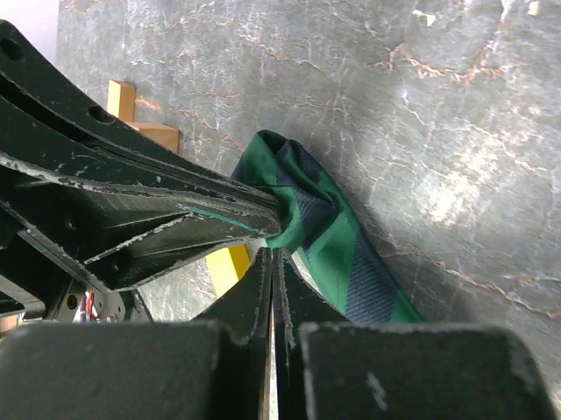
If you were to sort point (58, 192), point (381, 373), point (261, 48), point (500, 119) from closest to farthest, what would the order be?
point (381, 373), point (500, 119), point (58, 192), point (261, 48)

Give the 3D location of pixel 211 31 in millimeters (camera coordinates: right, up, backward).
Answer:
(-41, 107, -225)

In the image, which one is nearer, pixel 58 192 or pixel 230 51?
pixel 58 192

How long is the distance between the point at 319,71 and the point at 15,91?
0.383 ft

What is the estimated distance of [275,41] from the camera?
0.187m

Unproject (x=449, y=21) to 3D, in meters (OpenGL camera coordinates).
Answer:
(0.057, 0.064, -0.128)

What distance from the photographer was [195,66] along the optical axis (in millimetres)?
242

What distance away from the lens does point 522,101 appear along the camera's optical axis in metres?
0.115

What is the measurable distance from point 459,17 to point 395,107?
0.035m

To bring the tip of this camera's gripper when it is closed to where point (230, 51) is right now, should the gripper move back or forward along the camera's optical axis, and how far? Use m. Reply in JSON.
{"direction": "forward", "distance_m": 0.065}

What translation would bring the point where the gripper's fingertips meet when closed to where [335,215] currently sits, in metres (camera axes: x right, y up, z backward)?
(0.026, 0.015, -0.009)

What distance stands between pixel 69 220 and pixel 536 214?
0.532 feet

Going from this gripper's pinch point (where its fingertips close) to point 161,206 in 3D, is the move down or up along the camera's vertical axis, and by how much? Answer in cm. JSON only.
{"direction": "up", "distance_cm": 1.9}

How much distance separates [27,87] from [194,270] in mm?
169

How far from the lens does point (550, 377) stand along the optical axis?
0.116 metres

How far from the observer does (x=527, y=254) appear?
11.7 cm

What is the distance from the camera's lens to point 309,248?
0.165 meters

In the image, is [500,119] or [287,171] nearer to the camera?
[500,119]

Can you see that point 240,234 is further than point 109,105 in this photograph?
No

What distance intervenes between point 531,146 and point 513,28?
0.036 m

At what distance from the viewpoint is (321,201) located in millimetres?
154

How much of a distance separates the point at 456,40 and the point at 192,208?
11.0 centimetres

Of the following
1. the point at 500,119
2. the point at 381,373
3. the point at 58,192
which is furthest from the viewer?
the point at 58,192

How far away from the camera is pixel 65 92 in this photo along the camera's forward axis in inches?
5.28

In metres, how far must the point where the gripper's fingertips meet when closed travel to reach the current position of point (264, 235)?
0.013

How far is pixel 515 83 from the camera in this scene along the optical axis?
0.379 ft

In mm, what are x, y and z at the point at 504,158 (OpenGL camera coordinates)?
(71, 16, -120)
